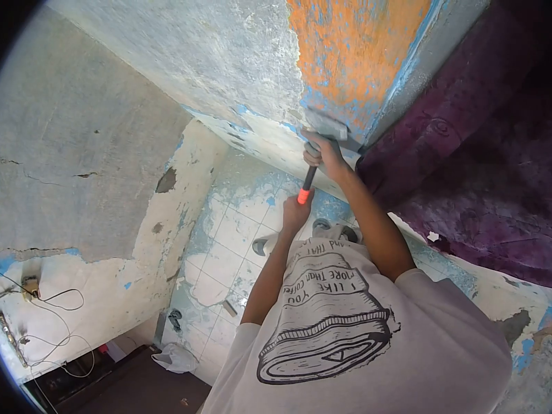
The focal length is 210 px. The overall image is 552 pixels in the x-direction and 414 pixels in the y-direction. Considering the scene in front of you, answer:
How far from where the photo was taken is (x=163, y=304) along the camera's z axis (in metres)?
1.598

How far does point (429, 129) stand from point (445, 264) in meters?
1.751

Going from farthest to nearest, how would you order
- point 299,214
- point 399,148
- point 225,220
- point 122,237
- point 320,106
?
point 225,220, point 122,237, point 299,214, point 320,106, point 399,148

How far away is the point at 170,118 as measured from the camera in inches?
36.53

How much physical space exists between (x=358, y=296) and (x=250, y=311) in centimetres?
23.8

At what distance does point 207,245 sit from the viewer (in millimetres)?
1676

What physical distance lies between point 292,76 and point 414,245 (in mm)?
1597

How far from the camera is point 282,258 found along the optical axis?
52.0 cm

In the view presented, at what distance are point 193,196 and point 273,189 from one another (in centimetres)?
60.2

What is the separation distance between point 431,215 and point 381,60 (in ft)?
1.857

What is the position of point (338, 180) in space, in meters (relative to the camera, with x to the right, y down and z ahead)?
(0.136, -0.059, 0.452)

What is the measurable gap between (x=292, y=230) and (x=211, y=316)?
5.028ft

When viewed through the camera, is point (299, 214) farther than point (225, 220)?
No

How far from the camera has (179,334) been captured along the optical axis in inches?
64.48

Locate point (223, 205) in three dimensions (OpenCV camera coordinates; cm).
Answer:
(-42.1, -1.0, 166.3)

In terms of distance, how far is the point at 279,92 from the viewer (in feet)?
1.339

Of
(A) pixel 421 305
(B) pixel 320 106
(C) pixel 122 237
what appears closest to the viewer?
(A) pixel 421 305

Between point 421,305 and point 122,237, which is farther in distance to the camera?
point 122,237

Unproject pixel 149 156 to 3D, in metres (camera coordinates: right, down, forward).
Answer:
(-0.653, -0.260, 0.929)

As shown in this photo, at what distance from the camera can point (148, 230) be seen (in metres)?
1.136

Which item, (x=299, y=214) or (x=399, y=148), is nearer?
(x=399, y=148)

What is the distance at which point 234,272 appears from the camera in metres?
1.616

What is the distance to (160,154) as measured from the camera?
100.7 cm
